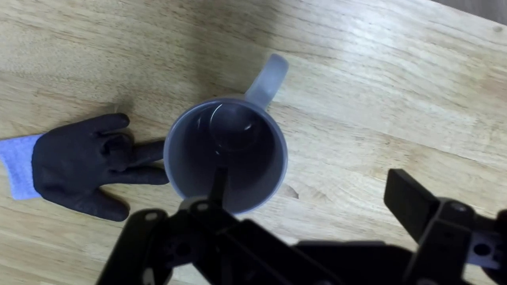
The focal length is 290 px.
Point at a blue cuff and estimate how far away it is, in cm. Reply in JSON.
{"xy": [22, 166], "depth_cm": 32.7}
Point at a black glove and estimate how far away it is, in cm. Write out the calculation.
Location: (73, 162)
Endpoints: (33, 178), (152, 162)
Size in the image = sqrt((152 - 33)^2 + (178 - 162)^2) = 120 px
True size ≈ 13.2 cm
Depth = focal length * true size / size in the image = 290 * 13.2 / 120 = 31.9 cm
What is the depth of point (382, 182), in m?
0.340
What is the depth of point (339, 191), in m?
0.343
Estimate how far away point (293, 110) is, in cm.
31.7
